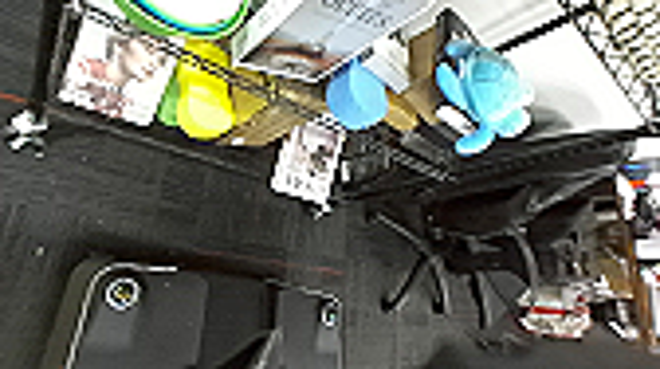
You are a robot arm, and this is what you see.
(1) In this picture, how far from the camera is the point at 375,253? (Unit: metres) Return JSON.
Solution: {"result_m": 0.780}
